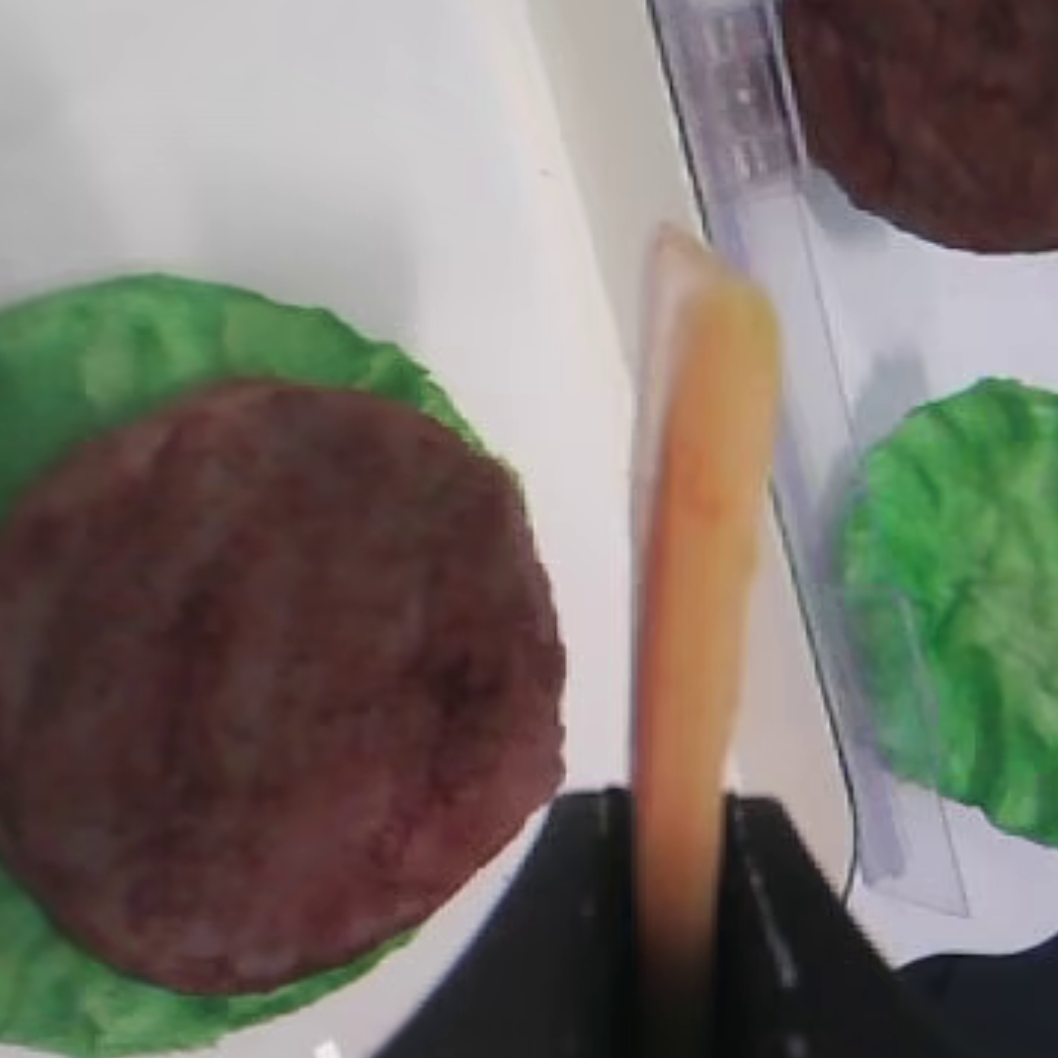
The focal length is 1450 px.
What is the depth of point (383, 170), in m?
0.26
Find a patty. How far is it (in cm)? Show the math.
Location: (262, 671)
Endpoints: (162, 410), (352, 955)
Size in the image = √((352 − 162)² + (955 − 410)²) = 577 px
Real size ≈ 8.7 cm
Depth = focal length × real size ÷ size in the image = 1450 × 8.7 ÷ 577 = 21.9 cm
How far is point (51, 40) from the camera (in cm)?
22.5
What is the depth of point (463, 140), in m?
0.27
